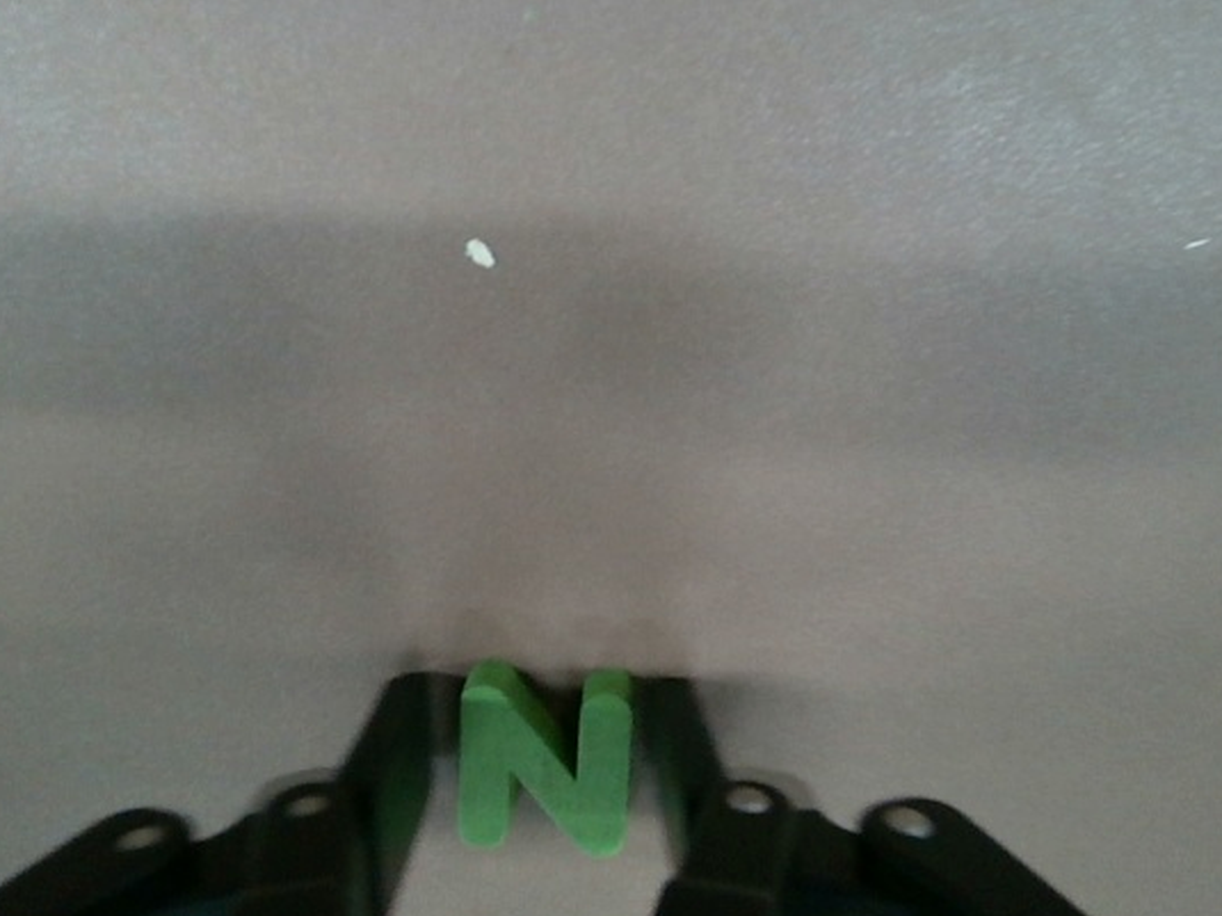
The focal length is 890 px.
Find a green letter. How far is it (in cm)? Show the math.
Location: (512, 750)
Opposite edges: (461, 752), (629, 763)
Apparent size = sqrt((629 - 461)^2 + (763 - 752)^2) = 168 px
Physical size ≈ 2.9 cm
Distance = focal length * physical size / apparent size = 890 * 2.9 / 168 = 15.4 cm
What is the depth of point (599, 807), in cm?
15.1
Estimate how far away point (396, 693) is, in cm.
15.0
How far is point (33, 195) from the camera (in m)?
0.14
